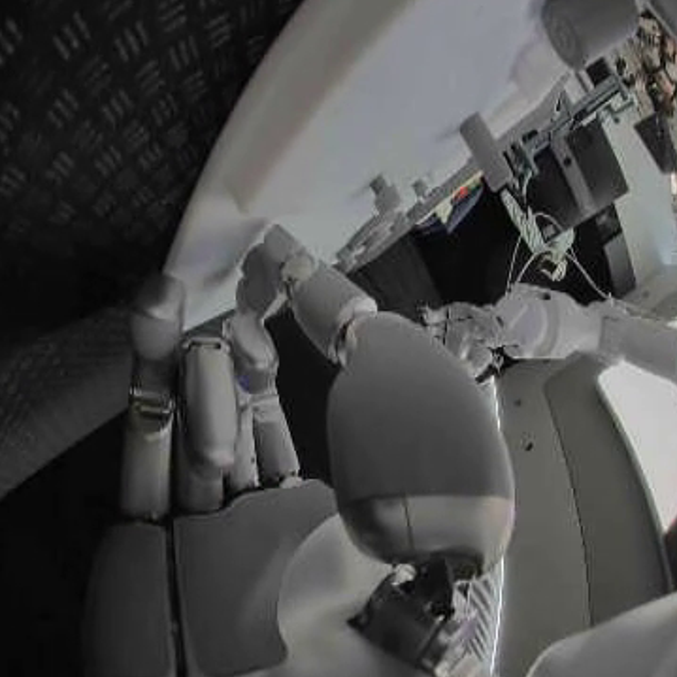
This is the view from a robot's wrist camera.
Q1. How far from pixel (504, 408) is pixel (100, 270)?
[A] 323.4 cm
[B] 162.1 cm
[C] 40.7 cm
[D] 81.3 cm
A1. [A]

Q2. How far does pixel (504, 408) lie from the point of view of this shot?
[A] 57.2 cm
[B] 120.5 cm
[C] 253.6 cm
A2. [C]

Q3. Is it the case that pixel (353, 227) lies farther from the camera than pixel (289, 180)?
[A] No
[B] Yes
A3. [B]

